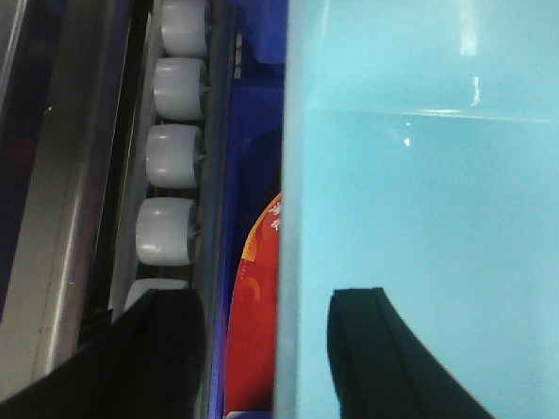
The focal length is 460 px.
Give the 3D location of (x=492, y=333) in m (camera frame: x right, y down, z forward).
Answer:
(0.095, 0.055, 0.218)

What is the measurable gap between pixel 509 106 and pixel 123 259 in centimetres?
21.2

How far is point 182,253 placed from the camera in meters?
0.23

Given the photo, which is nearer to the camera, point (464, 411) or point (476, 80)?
point (464, 411)

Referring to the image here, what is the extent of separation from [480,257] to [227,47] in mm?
179

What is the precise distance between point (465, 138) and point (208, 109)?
13.6 cm

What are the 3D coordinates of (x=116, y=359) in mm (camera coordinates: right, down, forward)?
(-29, 26, 83)

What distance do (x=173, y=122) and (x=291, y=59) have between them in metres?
0.14

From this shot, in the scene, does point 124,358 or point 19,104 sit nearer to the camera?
point 124,358

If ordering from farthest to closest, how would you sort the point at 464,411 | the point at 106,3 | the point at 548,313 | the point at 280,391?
the point at 106,3 > the point at 548,313 > the point at 280,391 > the point at 464,411

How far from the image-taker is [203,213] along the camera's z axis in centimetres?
23.9

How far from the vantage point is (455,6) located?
0.627ft

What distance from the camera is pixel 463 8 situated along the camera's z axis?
0.632ft

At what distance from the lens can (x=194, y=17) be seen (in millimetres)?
264

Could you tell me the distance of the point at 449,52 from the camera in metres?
0.22

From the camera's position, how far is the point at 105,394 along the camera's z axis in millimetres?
74

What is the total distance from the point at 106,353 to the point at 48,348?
6.55 inches

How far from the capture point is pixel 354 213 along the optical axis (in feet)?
0.75

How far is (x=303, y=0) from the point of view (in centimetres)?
12.6

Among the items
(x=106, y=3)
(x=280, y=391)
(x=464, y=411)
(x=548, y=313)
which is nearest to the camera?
(x=464, y=411)

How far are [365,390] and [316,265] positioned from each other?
154 mm

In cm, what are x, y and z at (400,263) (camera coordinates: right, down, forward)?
(5.6, 2.5, 22.1)

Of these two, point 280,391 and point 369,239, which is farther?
point 369,239
